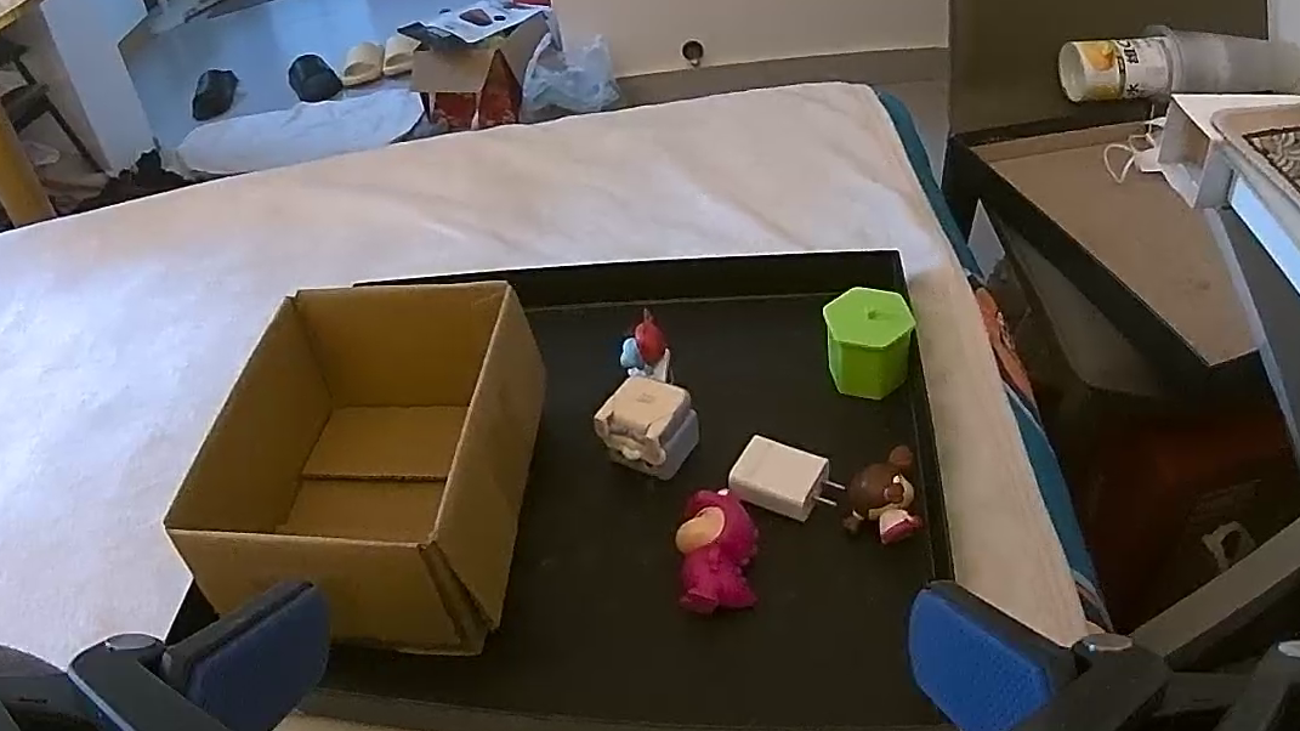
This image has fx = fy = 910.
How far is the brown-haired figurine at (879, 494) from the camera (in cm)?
46.6
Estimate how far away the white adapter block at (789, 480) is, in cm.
48.5
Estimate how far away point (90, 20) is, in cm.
172.9
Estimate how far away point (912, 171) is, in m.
0.677
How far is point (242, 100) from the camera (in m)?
2.145
